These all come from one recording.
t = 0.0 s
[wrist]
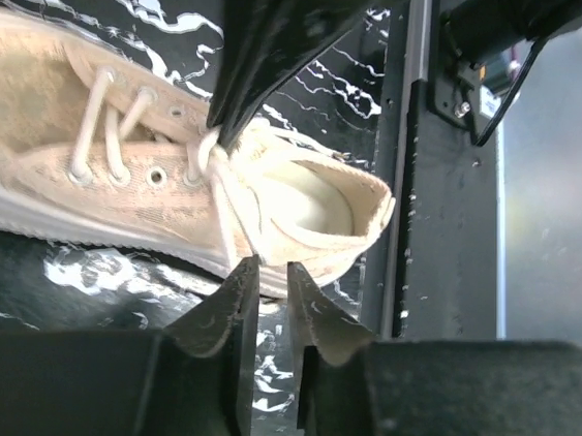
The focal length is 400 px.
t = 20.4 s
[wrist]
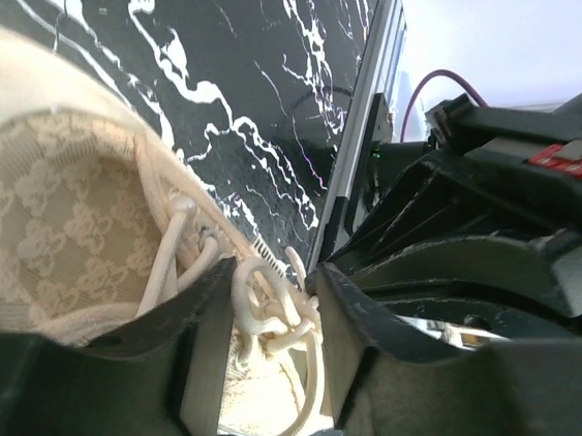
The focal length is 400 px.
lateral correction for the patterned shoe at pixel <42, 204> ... 6.4 cm left.
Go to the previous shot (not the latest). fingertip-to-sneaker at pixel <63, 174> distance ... 9.5 cm.
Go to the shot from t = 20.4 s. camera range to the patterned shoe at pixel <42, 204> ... 11.0 cm.
